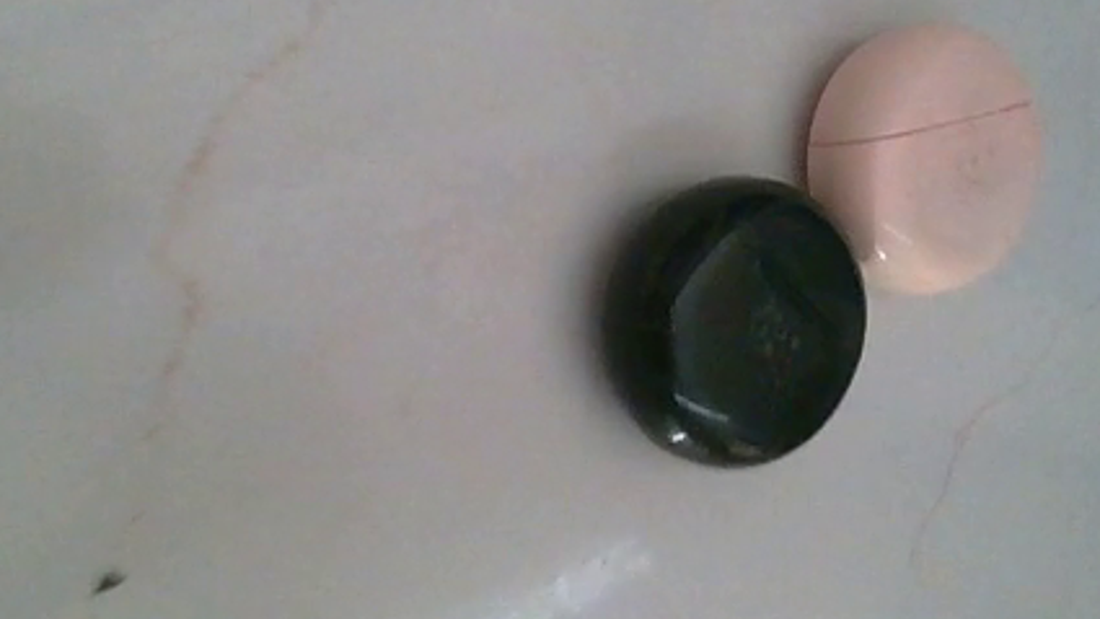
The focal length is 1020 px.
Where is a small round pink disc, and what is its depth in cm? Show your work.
Position in the image: (925, 146)
Edges: (924, 27), (924, 293)
Size in the image = 293 - 27 = 266 px
True size ≈ 4.7 cm
Distance = focal length * true size / size in the image = 1020 * 4.7 / 266 = 18.0 cm
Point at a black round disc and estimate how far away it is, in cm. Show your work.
Position in the image: (736, 296)
Edges: (735, 180), (735, 464)
Size in the image = 464 - 180 = 284 px
True size ≈ 4.6 cm
Distance = focal length * true size / size in the image = 1020 * 4.6 / 284 = 16.5 cm
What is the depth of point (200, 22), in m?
0.138
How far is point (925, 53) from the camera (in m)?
0.177
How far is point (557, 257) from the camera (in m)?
0.168
